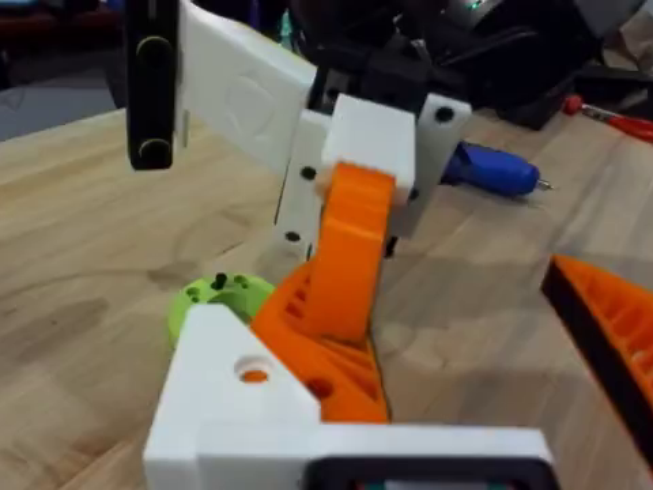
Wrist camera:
The spot at [442, 415] sits 34 cm from the camera.
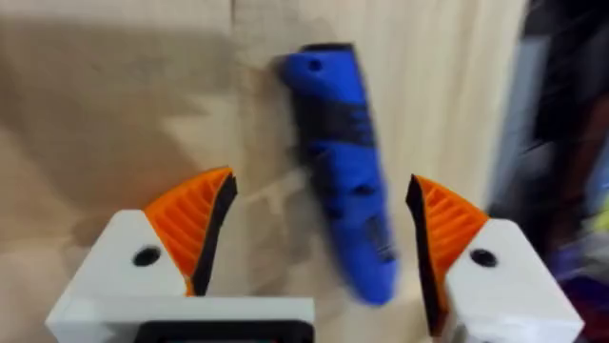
The spot at [340, 36] sits 22 cm from the camera.
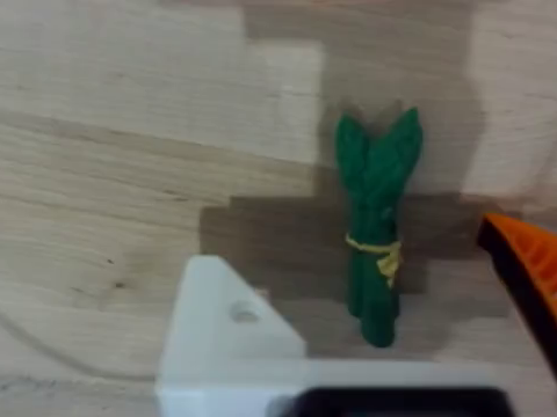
The spot at [458, 45] sits 14 cm from the camera.
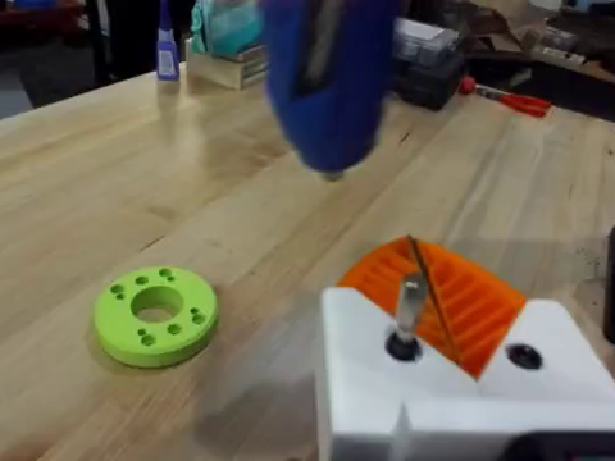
The spot at [199, 237] sits 45 cm from the camera.
